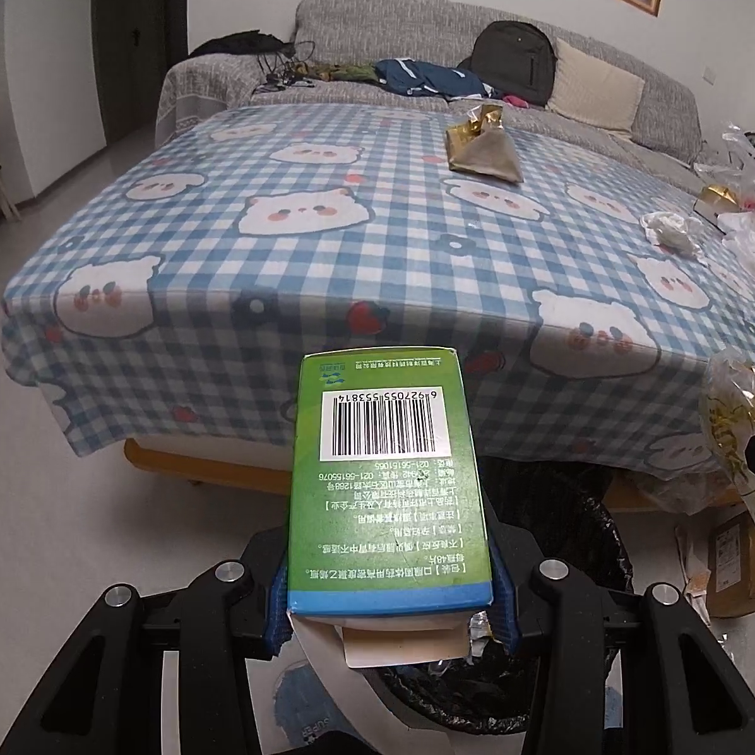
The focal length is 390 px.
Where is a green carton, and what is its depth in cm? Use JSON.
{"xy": [384, 478], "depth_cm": 9.2}
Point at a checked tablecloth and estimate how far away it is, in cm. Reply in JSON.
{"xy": [331, 257], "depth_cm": 23.3}
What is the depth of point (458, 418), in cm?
10.1
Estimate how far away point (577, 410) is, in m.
0.279
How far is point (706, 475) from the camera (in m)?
0.406
